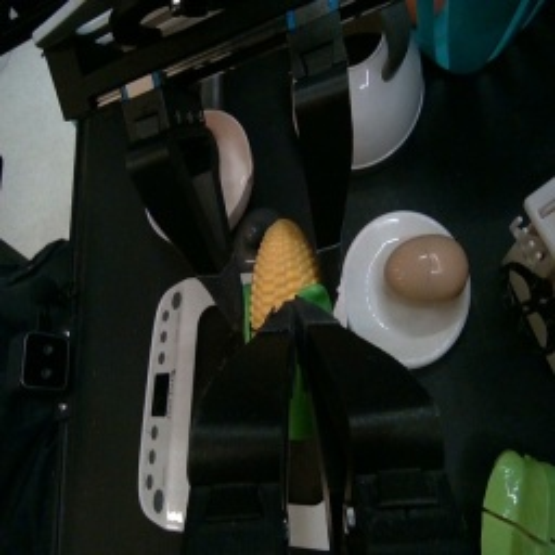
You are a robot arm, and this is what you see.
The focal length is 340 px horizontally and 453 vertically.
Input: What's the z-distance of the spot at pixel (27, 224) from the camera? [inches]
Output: 57.8
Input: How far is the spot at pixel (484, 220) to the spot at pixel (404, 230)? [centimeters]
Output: 6.2
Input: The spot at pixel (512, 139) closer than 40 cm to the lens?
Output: yes
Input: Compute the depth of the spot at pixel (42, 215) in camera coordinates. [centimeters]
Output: 145.5
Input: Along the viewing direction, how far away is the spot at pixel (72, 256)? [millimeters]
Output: 391
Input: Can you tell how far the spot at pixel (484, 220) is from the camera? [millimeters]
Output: 268
